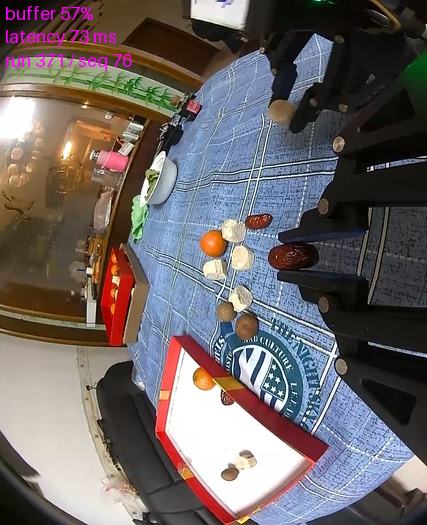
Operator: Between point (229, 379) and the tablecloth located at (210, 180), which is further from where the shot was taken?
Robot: Probably the tablecloth located at (210, 180).
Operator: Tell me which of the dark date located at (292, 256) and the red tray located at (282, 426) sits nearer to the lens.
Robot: Should be the dark date.
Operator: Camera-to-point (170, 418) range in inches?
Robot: 11.9 in.
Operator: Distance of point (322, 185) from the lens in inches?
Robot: The depth is 6.6 in.
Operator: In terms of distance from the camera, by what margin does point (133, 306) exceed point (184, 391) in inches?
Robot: Something like 7.0 in.
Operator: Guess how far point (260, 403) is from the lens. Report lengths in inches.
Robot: 6.8 in from the camera.
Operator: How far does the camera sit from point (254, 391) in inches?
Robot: Approximately 7.5 in.
